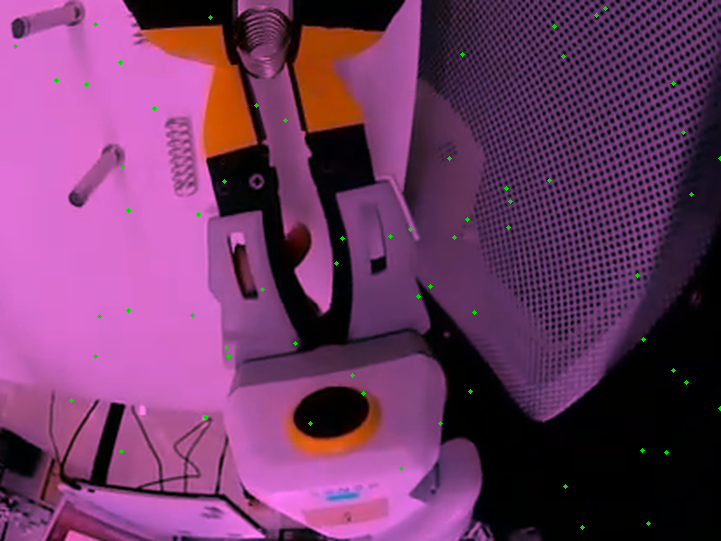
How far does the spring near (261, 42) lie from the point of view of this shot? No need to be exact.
~100 mm.
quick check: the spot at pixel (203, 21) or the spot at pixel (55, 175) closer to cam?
The spot at pixel (203, 21).
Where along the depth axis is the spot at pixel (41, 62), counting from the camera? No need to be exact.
~140 mm.
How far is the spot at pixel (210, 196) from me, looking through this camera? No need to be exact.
~238 mm.
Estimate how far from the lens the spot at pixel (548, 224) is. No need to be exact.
~188 mm.
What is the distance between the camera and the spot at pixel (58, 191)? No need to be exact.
~208 mm.
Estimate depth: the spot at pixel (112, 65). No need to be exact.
~159 mm.
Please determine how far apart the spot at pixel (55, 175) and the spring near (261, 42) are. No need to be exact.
~217 mm.
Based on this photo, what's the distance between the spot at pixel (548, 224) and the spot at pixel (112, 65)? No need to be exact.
~271 mm.
